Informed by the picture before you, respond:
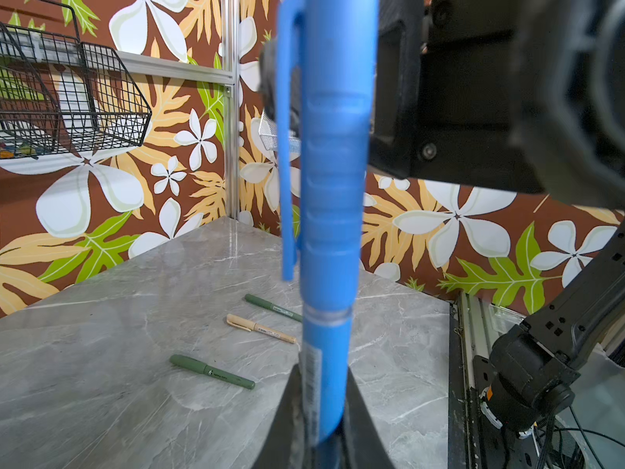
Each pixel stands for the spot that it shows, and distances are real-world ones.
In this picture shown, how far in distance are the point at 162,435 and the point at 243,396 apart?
103mm

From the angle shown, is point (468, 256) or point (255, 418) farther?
point (468, 256)

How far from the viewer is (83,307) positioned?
489 mm

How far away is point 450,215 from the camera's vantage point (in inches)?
24.27

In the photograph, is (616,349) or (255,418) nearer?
(255,418)

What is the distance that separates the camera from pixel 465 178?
0.347 feet

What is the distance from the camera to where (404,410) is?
400 millimetres

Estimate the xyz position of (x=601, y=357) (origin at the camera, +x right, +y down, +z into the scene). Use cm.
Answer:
(60.6, 24.0, 53.6)

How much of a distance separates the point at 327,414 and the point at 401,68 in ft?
0.36

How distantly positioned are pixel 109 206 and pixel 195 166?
23.1 centimetres

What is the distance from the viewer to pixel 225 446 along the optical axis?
1.100 ft

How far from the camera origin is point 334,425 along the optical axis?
6.8 centimetres

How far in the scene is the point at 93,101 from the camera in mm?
457

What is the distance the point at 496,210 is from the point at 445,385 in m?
0.36

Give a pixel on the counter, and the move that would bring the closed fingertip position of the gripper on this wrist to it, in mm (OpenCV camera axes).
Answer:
(67, 385), offset (-339, 146, 277)

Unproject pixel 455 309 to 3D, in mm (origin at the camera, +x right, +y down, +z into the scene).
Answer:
(347, 169, 629)

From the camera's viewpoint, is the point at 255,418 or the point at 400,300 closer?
the point at 255,418

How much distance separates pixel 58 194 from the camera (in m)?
0.48
